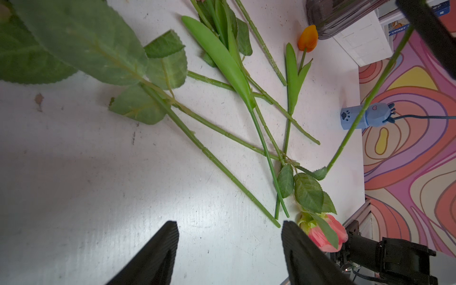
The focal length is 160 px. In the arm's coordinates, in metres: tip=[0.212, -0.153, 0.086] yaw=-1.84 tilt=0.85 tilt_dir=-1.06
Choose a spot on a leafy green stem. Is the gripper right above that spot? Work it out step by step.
Leafy green stem: at (152, 94)
Spot straight below the gripper: (179, 201)
Gap right in the picture ≈ -0.032 m
Gap up in the picture ≈ 0.087 m
Picture right, in the arm's axes = (cos(yaw), sin(yaw)) = (cos(-1.84), sin(-1.84)) = (-0.266, -0.964)
Picture up, in the arm's axes = (-sin(yaw), cos(yaw)) = (0.964, -0.266)
Move = gap right × picture right + gap up × picture up = -0.032 × (-0.266, -0.964) + 0.087 × (0.964, -0.266) = (0.092, 0.008) m
Target = tip + move = (0.212, -0.153) + (0.092, 0.008) = (0.304, -0.145) m
Distance to move = √(0.092² + 0.008²) = 0.092 m
Lined up (within 0.02 m)? 0.092 ≥ 0.02, so no
